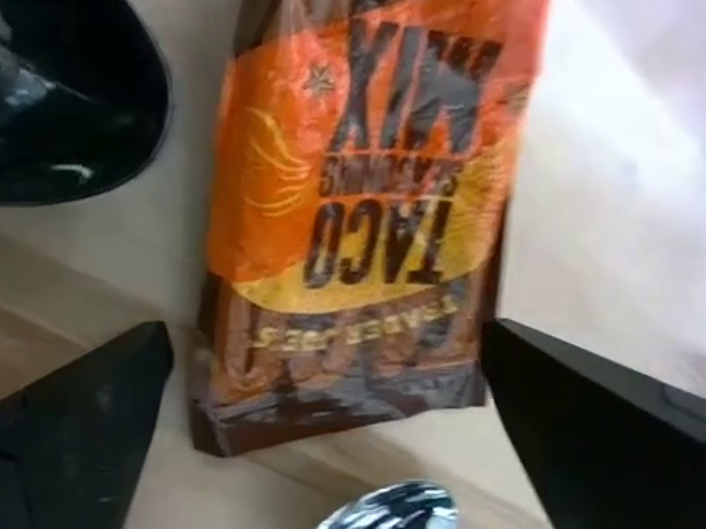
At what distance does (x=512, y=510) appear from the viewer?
0.165 m

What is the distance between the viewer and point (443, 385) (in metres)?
0.137

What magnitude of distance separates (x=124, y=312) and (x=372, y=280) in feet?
0.170

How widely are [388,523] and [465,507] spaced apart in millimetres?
40

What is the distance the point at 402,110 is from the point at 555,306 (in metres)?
0.086

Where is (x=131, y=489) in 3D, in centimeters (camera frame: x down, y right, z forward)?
(3.8, -3.8, 8.5)

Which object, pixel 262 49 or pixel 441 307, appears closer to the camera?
pixel 262 49

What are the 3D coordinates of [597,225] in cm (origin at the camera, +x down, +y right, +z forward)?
(-1.1, 6.9, 15.8)

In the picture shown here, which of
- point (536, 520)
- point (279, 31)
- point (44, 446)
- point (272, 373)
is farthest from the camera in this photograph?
point (536, 520)

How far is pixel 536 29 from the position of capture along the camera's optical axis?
0.101 meters

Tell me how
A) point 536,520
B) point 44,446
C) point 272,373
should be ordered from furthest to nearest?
point 536,520 → point 272,373 → point 44,446

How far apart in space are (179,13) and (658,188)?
145 millimetres

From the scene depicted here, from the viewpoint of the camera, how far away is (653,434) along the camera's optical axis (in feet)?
0.243

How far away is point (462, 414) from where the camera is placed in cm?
14.8

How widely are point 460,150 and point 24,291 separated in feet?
0.291

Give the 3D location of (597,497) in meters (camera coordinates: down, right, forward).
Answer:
(0.035, 0.037, 0.085)

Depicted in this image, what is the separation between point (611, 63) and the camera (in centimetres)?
14.9

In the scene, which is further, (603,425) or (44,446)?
(603,425)

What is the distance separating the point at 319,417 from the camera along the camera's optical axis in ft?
0.399

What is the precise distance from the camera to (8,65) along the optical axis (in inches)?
2.61

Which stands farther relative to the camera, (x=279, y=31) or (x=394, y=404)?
(x=394, y=404)

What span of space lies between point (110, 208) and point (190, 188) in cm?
1.6

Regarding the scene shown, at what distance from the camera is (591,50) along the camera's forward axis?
14.5 centimetres
